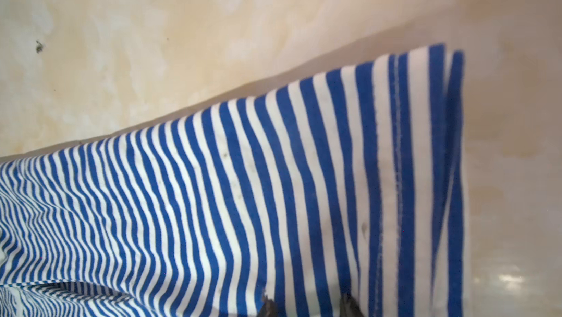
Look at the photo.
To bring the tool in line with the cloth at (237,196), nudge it left.
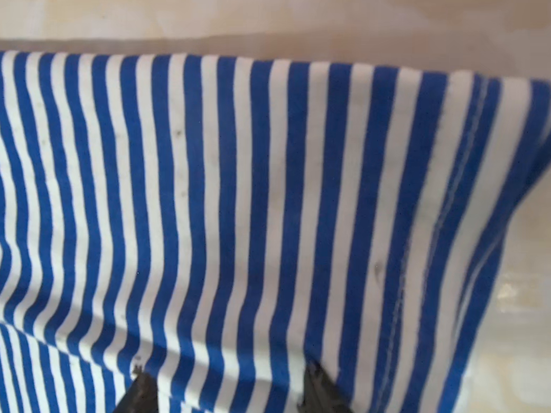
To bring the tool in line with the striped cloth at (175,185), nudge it left.
